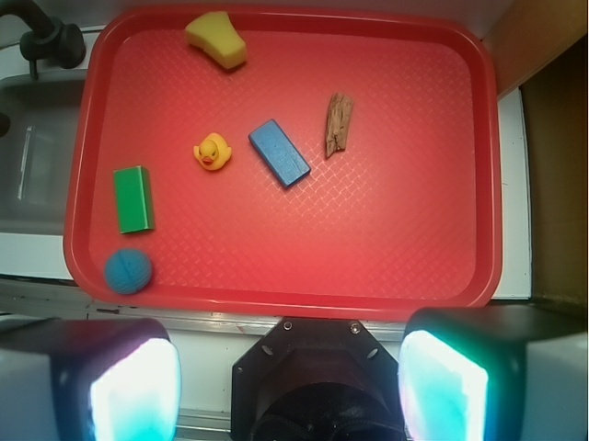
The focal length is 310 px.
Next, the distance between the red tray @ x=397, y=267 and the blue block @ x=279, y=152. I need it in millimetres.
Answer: 155 mm
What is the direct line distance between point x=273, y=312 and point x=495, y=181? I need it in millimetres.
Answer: 243 mm
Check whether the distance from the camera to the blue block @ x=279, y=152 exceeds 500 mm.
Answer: no
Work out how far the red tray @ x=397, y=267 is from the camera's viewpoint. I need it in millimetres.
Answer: 285 mm
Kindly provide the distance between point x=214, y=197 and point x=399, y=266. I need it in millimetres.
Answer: 188 mm
